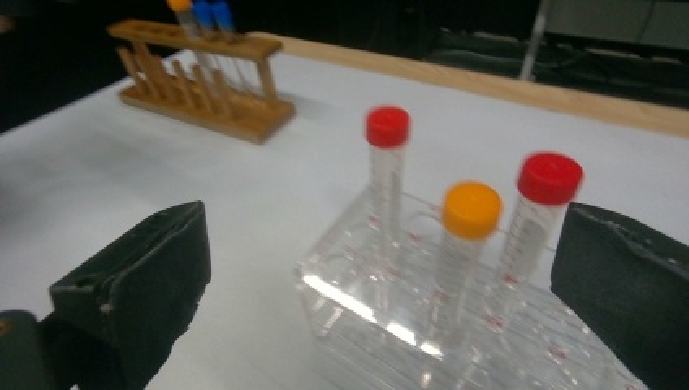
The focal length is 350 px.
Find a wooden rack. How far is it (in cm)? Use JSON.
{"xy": [226, 114], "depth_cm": 37.8}
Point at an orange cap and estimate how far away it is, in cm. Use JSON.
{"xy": [472, 207], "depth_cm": 12.5}
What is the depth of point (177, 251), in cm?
7.1
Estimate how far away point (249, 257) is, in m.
0.27
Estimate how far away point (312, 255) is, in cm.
17.5
